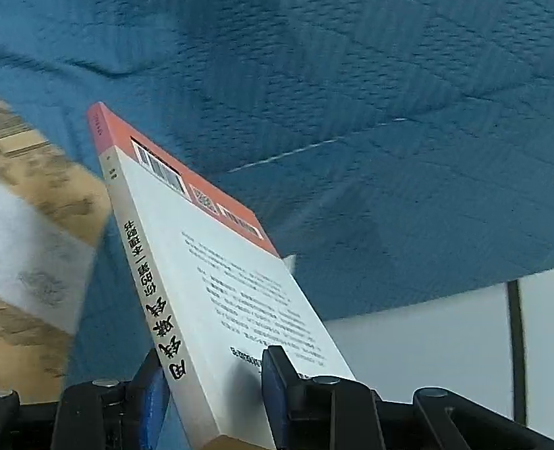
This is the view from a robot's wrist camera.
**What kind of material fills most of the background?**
Textured blue fabric

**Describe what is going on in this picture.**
A black gripper reaches in from the bottom edge, with its fingers on either side of a mostly white book that has a reddish band and barcodes at one end. Textured blue fabric fills much of the background, with a brown and white item partly in view at the left. A plain pale area with a dark strip is at the lower right.

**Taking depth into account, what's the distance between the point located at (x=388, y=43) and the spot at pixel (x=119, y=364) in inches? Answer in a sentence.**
In the real scene, the point located at (x=388, y=43) and the spot at pixel (x=119, y=364) are separated by 15.5 inches, point to point.

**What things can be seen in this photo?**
A book, gripper fingers, blue fabric, and a brown and white item

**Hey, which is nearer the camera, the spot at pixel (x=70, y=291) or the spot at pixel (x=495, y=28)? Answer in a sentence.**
Checking the spot at pixel (x=70, y=291) against the spot at pixel (x=495, y=28), the one with less depth is the spot at pixel (x=70, y=291).

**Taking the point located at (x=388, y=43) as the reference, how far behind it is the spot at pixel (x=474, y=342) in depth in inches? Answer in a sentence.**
Depth-wise, the spot at pixel (x=474, y=342) exceeds the point located at (x=388, y=43) by 12.9 inches.

